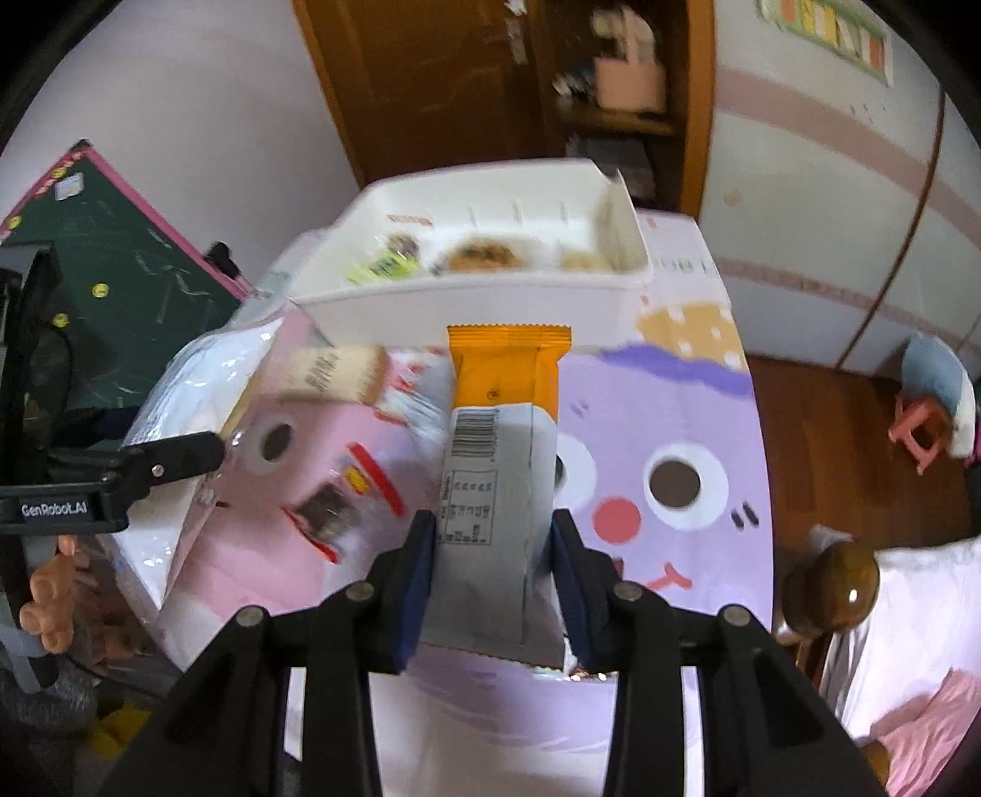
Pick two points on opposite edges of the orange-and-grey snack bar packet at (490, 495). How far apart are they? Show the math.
Real size ≈ 3.4 cm
Edge pixels: (441, 494), (554, 497)
Apparent size = sqrt((554 - 441)^2 + (497 - 494)^2) = 113 px
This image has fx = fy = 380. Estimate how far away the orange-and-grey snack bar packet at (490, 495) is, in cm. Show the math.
Distance = focal length * real size / apparent size = 380 * 3.4 / 113 = 11.4 cm
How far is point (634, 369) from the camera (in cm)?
29.6
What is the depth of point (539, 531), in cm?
10.3
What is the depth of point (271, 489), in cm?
29.2
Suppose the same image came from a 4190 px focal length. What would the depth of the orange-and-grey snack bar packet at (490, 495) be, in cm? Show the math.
Distance = focal length * real size / apparent size = 4190 * 3.4 / 113 = 126.1 cm
